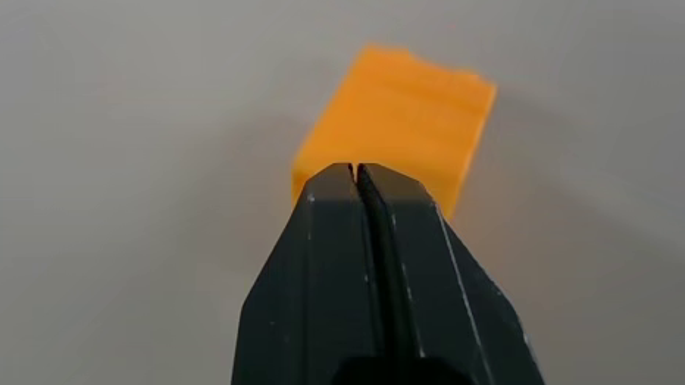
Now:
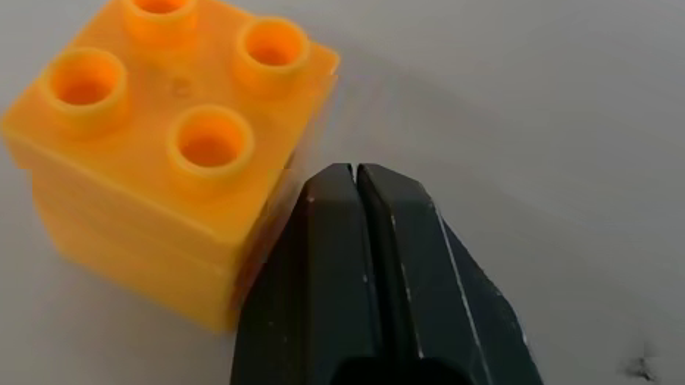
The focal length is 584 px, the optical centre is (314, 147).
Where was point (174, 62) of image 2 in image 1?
moved
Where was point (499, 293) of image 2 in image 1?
on the gripper
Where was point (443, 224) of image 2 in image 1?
on the gripper
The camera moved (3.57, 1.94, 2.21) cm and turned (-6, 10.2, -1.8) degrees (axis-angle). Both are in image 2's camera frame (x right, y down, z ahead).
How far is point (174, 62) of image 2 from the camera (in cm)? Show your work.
Same point in image 1: it moved, so can't triangulate
Estimated depth ≈ 8.2 cm
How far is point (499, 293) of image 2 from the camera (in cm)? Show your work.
Same point in image 1: it moves with the camera, so can't triangulate
Estimated depth ≈ 6.5 cm
